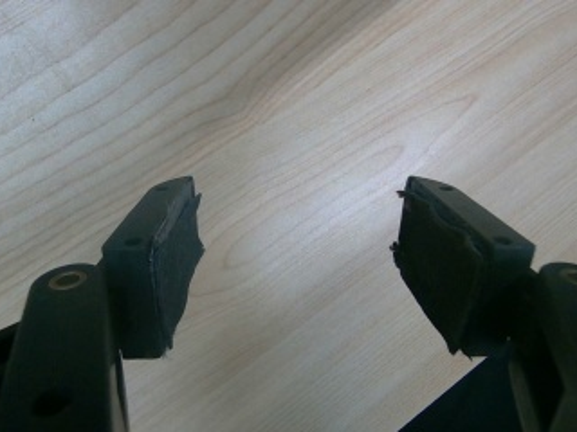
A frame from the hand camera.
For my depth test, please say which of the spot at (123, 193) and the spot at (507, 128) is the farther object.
My answer is the spot at (507, 128).
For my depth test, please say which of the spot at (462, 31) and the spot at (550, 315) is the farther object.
My answer is the spot at (462, 31).
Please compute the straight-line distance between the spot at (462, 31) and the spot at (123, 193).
~7.2 inches
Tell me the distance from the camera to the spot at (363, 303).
Approximately 7.8 inches.
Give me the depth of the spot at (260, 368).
7.4 inches, roughly.
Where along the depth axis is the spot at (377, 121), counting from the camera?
Roughly 7.5 inches from the viewpoint.
